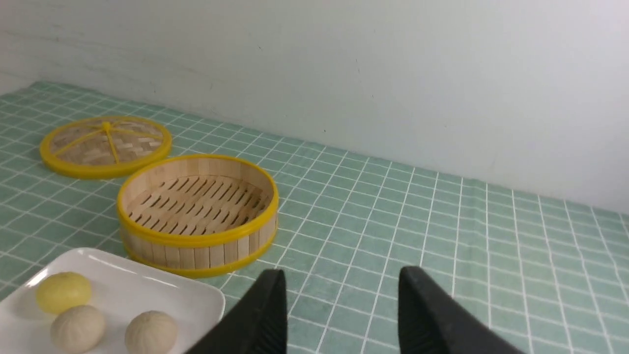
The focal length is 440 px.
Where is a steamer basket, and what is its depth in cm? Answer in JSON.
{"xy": [199, 199], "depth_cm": 70.5}
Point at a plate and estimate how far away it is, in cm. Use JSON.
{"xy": [134, 289], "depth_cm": 55.8}
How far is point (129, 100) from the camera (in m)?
1.093
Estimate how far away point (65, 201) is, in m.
0.716
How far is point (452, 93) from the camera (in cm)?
81.5
